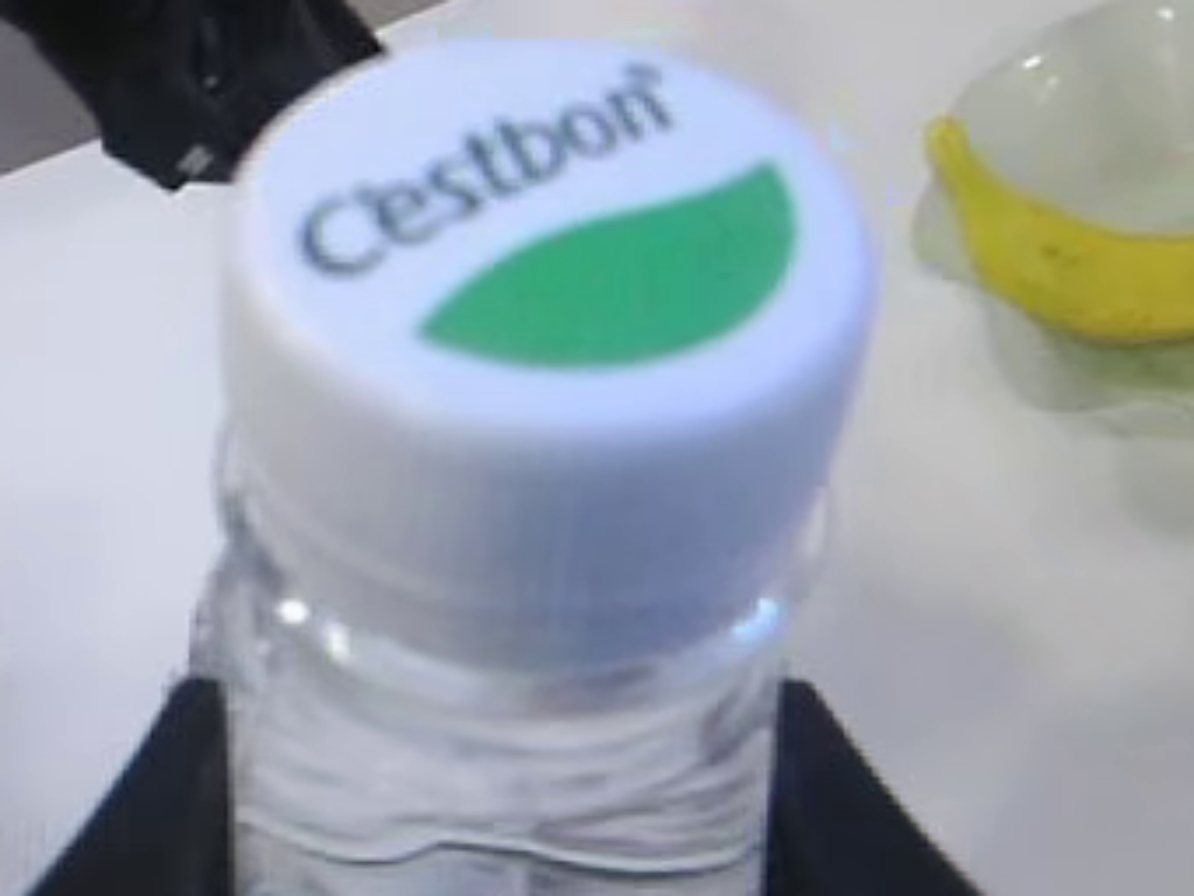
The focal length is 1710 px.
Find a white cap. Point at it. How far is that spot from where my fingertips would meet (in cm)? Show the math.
Where the fingertips would meet: pixel (483, 728), depth ≈ 12.1 cm
White cap: pixel (551, 281), depth ≈ 9.7 cm
Ahead = object depth − fingertip depth = 9.7 − 12.1 = -2.4 cm
Right of the fingertips ≈ 0.4 cm
Down from the fingertips ≈ -3.0 cm
Straight-line distance = √(ahead² + right² + down²) = √((-2.4)² + 0.4² + (-3.0)²) = 3.9 cm
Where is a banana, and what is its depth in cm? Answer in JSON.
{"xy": [1118, 288], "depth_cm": 56.4}
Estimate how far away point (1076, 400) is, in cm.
58.2
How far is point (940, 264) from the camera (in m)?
0.583
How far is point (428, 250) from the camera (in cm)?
9.9
